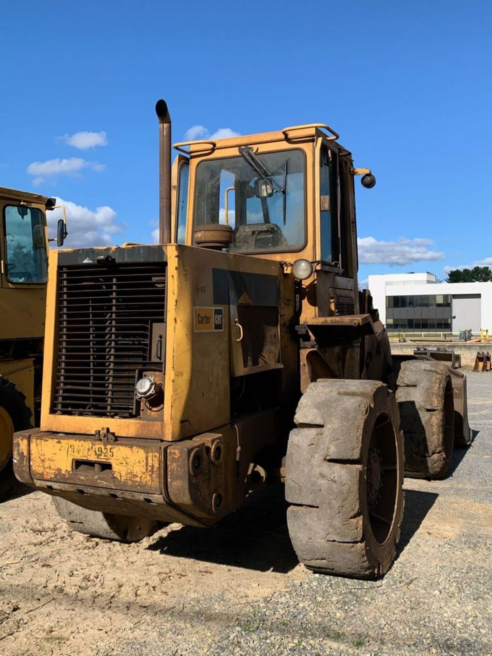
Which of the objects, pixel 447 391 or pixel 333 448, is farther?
pixel 447 391

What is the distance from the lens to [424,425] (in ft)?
22.0

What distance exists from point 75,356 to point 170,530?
2.06m

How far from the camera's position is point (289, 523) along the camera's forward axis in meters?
3.99

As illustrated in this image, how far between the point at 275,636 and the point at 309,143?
370 cm

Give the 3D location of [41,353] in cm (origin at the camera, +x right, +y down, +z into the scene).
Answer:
(-258, 32, 799)

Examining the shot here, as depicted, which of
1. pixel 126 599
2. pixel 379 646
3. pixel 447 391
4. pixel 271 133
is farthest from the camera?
pixel 447 391

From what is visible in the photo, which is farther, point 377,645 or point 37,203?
point 37,203

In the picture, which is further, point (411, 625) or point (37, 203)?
point (37, 203)

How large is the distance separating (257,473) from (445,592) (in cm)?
143

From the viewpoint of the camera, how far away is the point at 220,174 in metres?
5.65

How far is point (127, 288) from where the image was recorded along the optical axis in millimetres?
3902

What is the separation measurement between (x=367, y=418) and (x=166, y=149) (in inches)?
94.8

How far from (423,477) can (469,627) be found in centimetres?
349

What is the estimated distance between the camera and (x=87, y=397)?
3994mm

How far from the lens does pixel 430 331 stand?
54844mm

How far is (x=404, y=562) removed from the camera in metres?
4.60

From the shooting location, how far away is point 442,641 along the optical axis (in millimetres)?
3455

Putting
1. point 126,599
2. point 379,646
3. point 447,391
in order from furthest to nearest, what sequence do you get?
point 447,391 → point 126,599 → point 379,646

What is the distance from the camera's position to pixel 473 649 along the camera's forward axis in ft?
11.0

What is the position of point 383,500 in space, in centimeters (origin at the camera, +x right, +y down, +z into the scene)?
(105, 131, 480)

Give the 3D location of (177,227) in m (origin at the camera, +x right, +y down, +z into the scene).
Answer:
(-0.64, -0.94, 5.91)

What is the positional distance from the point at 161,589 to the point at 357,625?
1322 mm
